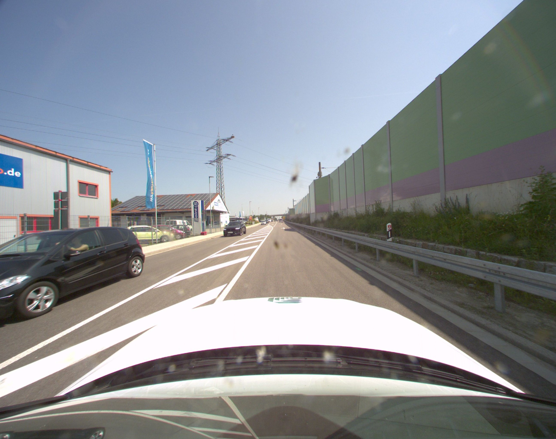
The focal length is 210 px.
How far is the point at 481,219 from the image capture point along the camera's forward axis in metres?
6.06

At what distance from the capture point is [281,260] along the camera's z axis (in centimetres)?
772

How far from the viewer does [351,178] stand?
60.3 feet

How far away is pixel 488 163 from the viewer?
6.43 m

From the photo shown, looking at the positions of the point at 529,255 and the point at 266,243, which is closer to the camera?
the point at 529,255

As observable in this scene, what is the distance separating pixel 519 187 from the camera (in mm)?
5645

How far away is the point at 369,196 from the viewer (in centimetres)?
1488

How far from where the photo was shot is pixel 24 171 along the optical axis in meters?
14.6

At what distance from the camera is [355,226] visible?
47.9 feet

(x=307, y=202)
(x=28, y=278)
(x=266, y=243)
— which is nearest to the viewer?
(x=28, y=278)

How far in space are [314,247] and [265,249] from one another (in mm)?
2674

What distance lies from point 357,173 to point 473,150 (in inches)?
396

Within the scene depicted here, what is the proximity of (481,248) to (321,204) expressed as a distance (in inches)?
901

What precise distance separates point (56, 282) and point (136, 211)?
45911mm

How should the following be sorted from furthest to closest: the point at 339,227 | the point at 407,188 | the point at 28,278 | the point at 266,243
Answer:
the point at 339,227 → the point at 266,243 → the point at 407,188 → the point at 28,278

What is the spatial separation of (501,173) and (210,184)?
27204 mm

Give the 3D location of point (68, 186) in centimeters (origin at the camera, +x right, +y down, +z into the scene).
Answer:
(-1808, -264, 1758)

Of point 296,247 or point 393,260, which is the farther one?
point 296,247

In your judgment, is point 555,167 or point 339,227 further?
point 339,227

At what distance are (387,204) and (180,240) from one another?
54.9ft

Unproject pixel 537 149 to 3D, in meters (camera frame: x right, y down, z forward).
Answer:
(6.39, -1.71, 5.20)

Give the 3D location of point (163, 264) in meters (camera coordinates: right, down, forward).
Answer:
(-4.68, 1.81, 8.25)

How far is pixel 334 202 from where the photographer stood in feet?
79.1
